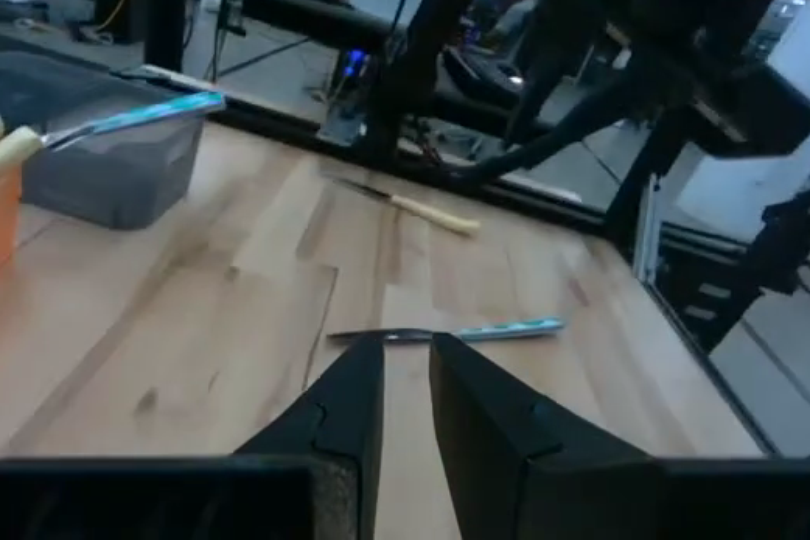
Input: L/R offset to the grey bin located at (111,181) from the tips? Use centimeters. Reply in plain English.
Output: It's 21.0 centimetres to the left.
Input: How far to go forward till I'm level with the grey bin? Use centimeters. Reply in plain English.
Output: Around 29.9 centimetres forward.
